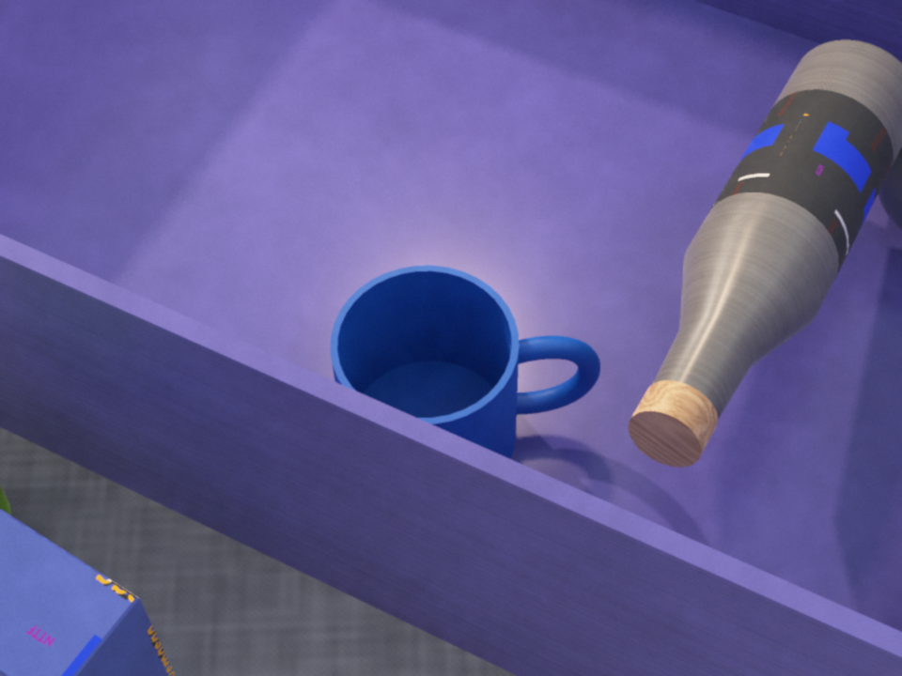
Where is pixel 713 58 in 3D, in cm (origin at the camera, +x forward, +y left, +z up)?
(82.8, -14.1, 15.0)

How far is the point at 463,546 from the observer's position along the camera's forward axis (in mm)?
566

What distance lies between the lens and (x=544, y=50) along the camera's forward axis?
2.734 feet

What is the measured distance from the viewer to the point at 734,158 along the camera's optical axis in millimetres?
791

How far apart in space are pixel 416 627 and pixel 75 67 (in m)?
0.372

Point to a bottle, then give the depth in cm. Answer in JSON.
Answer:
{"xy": [774, 238], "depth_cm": 61.9}

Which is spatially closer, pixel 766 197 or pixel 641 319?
pixel 766 197

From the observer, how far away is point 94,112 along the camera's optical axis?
81.5 cm

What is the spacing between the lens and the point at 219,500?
2.140 ft

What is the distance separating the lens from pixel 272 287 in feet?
2.467

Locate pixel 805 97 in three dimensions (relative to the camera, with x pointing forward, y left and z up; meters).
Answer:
(0.681, -0.156, 0.106)

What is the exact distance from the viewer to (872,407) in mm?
710

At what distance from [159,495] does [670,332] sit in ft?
0.818

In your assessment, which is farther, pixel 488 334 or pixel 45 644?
pixel 488 334

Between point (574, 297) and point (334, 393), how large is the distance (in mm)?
246

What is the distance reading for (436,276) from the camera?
66.4cm

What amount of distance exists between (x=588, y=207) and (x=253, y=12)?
225 millimetres

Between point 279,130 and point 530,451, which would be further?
point 279,130
